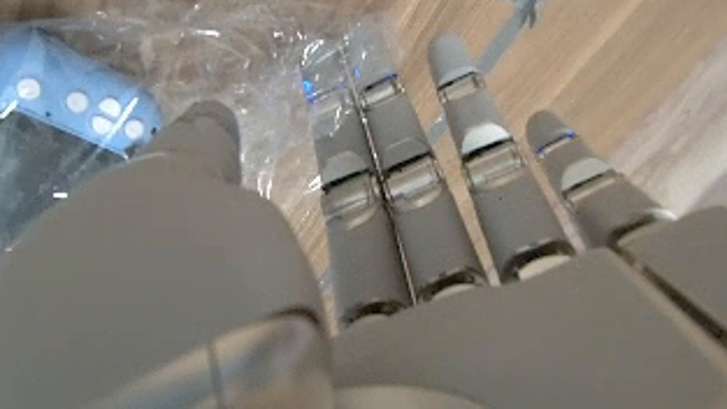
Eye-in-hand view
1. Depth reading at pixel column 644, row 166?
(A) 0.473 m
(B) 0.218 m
(A)
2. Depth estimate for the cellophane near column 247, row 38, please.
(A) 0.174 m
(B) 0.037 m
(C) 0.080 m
(A)
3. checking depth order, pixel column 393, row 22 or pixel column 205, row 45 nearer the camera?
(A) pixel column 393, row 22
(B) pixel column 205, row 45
(B)
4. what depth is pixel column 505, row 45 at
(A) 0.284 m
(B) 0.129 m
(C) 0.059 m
(A)
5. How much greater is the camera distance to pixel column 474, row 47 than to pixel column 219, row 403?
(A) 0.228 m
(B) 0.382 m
(A)
